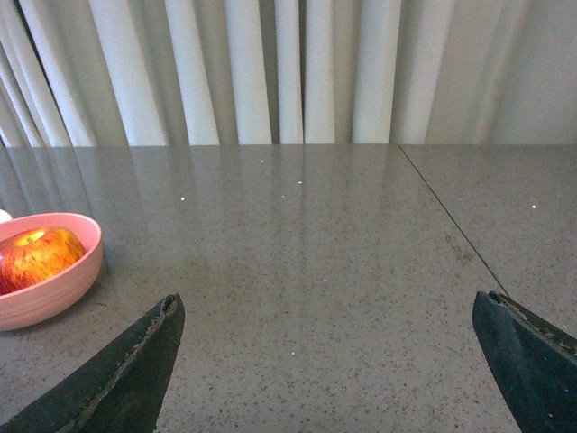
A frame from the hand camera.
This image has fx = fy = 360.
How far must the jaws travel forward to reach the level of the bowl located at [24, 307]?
12.7 cm.
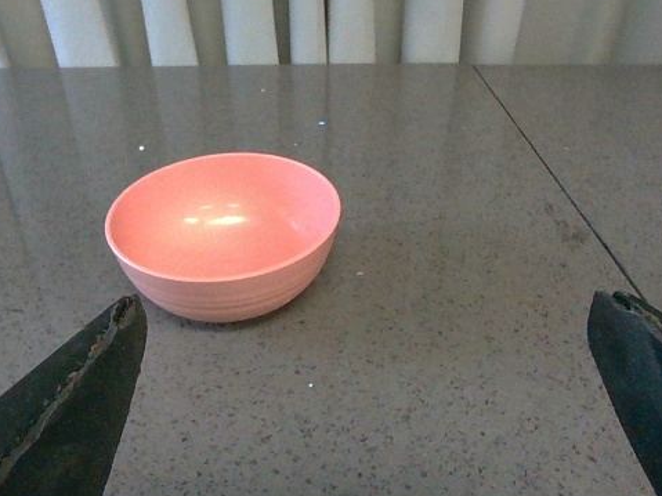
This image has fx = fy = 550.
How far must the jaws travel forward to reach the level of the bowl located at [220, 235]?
24.2 cm.
